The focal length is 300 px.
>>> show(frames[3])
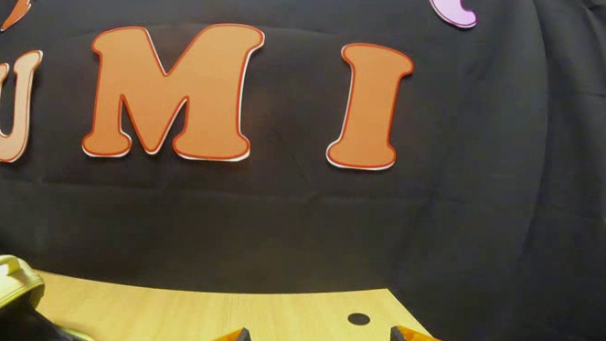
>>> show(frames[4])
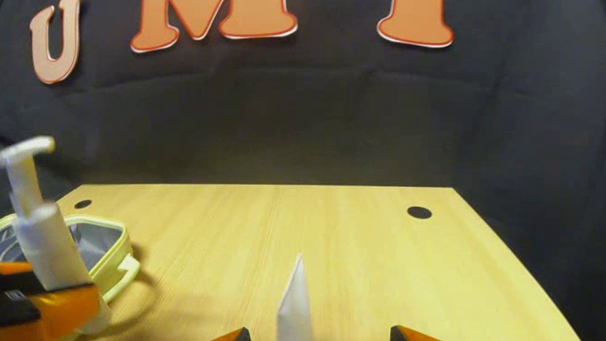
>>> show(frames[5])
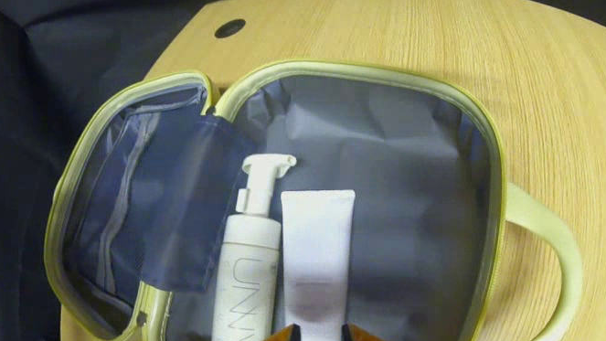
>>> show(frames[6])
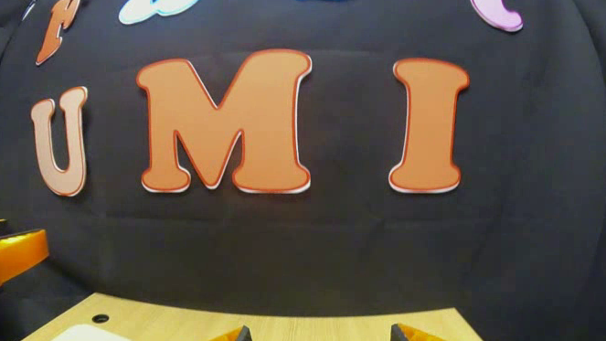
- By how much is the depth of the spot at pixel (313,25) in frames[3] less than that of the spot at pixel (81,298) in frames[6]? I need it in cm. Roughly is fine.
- 11 centimeters.
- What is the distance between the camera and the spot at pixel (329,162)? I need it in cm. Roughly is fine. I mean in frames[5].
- 26 centimeters.
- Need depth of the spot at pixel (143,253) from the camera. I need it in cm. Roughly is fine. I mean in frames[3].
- 59 centimeters.
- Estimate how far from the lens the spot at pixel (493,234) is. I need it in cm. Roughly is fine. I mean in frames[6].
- 60 centimeters.
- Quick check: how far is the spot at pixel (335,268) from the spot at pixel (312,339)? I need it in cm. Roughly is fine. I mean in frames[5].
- 6 centimeters.
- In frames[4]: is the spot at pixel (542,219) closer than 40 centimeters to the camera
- Nope.
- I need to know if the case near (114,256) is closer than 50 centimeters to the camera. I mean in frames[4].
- Yep.
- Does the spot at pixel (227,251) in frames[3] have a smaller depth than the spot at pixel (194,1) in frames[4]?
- Nope.
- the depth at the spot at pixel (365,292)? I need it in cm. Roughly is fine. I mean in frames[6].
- 63 centimeters.
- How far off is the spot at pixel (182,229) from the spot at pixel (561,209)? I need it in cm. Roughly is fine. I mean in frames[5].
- 34 centimeters.
